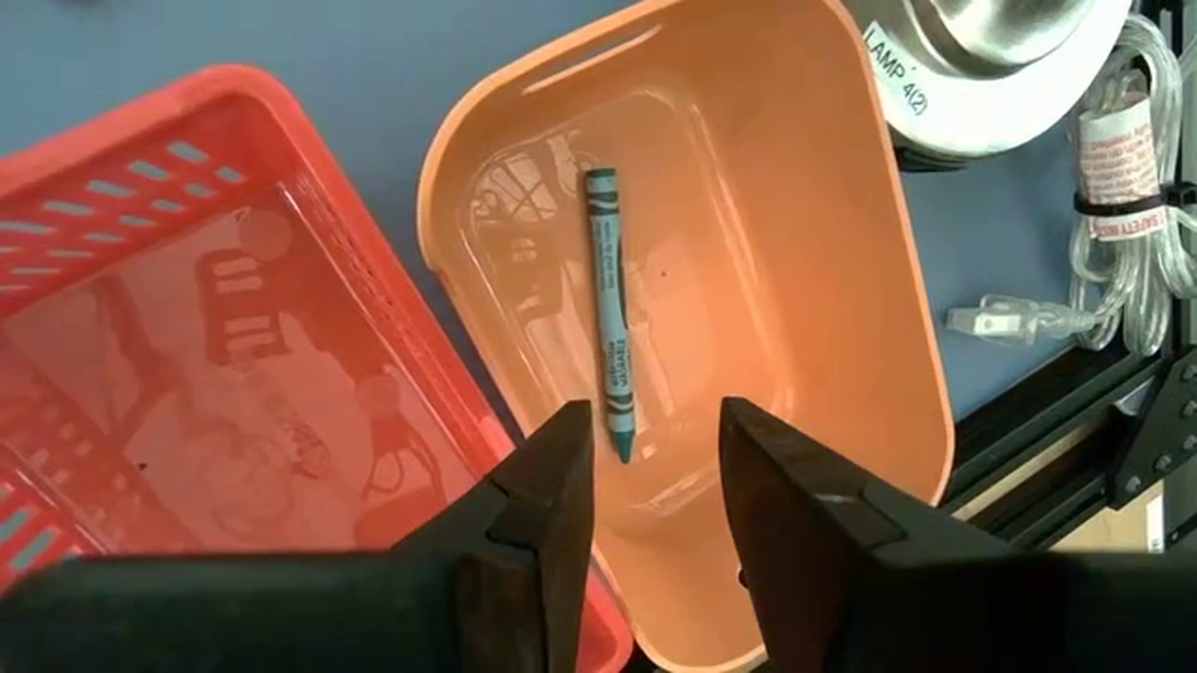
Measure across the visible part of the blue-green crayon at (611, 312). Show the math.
Real size ≈ 9.0 cm
Edges: (600, 168), (624, 463)
Size in pixels = √((624 - 600)² + (463 - 168)²) = 296 px
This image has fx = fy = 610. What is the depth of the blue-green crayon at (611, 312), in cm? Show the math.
Depth = focal length · real size / size in pixels = 610 · 9.0 / 296 = 18.5 cm
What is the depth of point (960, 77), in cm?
17.2
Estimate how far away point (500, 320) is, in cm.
17.4
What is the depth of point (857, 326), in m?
0.176
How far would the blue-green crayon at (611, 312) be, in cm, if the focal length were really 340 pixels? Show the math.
Depth = focal length · real size / size in pixels = 340 · 9.0 / 296 = 10.3 cm
